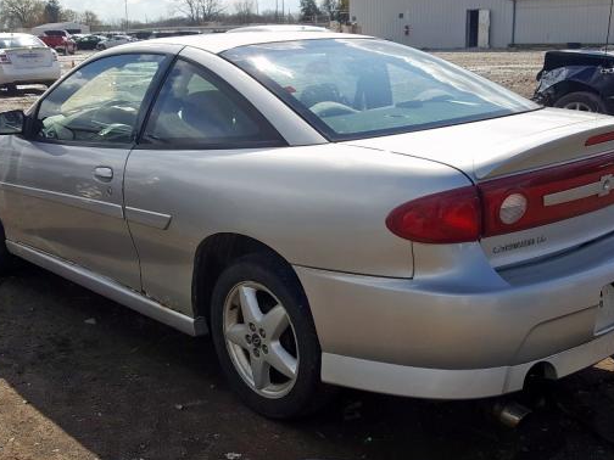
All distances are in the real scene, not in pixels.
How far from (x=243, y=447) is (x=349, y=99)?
1559 millimetres

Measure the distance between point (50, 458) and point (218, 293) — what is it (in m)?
0.95

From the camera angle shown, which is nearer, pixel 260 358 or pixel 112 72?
pixel 260 358

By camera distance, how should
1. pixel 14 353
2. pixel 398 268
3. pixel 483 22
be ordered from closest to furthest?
pixel 398 268 → pixel 14 353 → pixel 483 22

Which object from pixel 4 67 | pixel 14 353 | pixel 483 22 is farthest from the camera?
pixel 483 22

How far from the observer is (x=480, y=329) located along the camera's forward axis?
8.15 ft

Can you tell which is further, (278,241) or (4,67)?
(4,67)

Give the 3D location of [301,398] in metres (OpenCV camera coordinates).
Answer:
(-0.02, 0.68, 3.04)

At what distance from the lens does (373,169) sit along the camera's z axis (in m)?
2.65

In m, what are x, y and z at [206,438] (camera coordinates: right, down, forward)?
(-0.42, 0.88, 3.17)

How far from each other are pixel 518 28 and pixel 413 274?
45.6 meters

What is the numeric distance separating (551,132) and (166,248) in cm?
175

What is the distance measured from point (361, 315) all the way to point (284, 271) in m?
0.42

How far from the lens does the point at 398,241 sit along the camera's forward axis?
8.34 ft

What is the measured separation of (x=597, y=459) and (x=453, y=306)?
3.27 ft

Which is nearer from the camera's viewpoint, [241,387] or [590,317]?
[590,317]

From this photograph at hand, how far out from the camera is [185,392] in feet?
11.8

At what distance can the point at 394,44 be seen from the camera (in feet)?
13.8

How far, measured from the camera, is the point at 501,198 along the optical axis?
100 inches

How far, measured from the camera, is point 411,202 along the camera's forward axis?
2.51 m

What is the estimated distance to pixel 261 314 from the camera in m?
3.13

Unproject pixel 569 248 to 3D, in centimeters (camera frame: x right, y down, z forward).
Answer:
(98, 7, 279)

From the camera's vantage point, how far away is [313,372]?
9.64 feet
